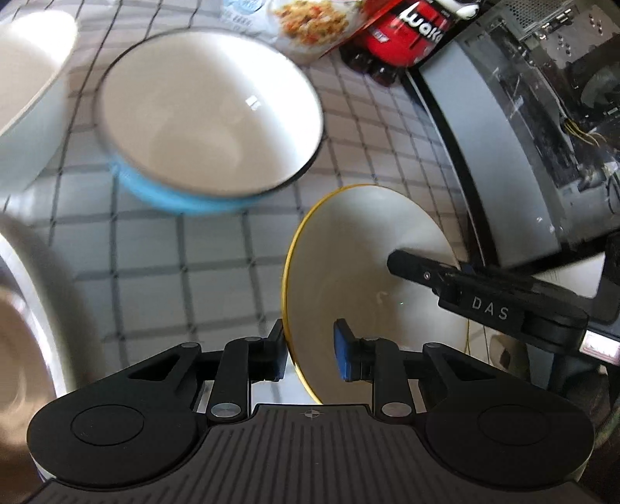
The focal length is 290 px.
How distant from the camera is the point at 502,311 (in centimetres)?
13.4

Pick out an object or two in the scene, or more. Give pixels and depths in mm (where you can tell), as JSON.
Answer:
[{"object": "grey computer case", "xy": [515, 128], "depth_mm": 267}, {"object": "white bowl", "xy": [31, 77]}]

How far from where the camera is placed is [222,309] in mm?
187

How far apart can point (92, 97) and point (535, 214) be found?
0.465m

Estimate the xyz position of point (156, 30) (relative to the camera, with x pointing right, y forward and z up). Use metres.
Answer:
(-0.175, 0.215, 0.249)

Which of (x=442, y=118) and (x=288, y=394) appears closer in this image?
(x=288, y=394)

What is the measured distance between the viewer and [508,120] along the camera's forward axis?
0.900 ft

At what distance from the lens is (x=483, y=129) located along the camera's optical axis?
1.012 feet

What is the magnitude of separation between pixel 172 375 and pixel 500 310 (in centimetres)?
15.8

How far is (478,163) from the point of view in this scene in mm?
321

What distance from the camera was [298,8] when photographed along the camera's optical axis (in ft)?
0.713

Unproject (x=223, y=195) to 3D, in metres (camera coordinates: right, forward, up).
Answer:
(-0.043, 0.132, 0.028)

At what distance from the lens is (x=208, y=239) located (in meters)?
0.196

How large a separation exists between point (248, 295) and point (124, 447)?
16.1cm

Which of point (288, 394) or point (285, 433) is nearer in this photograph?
point (285, 433)

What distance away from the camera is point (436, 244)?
18.8 cm

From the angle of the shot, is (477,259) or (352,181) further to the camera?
(477,259)

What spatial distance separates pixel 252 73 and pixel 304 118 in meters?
0.059
